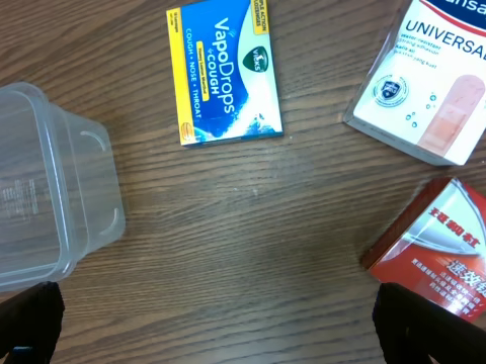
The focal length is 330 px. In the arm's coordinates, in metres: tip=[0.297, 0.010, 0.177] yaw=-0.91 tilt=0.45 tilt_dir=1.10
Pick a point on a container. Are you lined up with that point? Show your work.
Container: pixel (4, 165)
Spot straight below the gripper: (258, 217)
Offset right in the picture ≈ -0.257 m
Offset up in the picture ≈ 0.043 m
Picture right, in the arm's axes = (cos(yaw), sin(yaw)) = (cos(-0.91), sin(-0.91)) = (0.614, -0.790)
Picture up, in the arm's axes = (-sin(yaw), cos(yaw)) = (0.790, 0.614)
Move = offset right * picture right + offset up * picture up = -0.257 * (0.614, -0.790) + 0.043 * (0.790, 0.614) = (-0.124, 0.229) m
Target = tip + move = (0.297, 0.010) + (-0.124, 0.229) = (0.173, 0.239) m
Distance to move = sqrt((-0.124)^2 + 0.229^2) = 0.260 m
Lined up (within 0.02 m)? 0.260 >= 0.02, so no
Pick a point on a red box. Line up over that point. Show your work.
Red box: pixel (454, 251)
Spot straight below the gripper: (258, 217)
Offset right in the picture ≈ 0.132 m
Offset up in the picture ≈ -0.013 m
Picture right, in the arm's axes = (cos(yaw), sin(yaw)) = (cos(-0.91), sin(-0.91)) = (0.614, -0.790)
Picture up, in the arm's axes = (-sin(yaw), cos(yaw)) = (0.790, 0.614)
Move = offset right * picture right + offset up * picture up = 0.132 * (0.614, -0.790) + (-0.013) * (0.790, 0.614) = (0.071, -0.112) m
Target = tip + move = (0.297, 0.010) + (0.071, -0.112) = (0.368, -0.102) m
Distance to move = sqrt(0.071^2 + (-0.112)^2) = 0.133 m
Lined up before the move (within 0.02 m)? 0.133 >= 0.02, so no
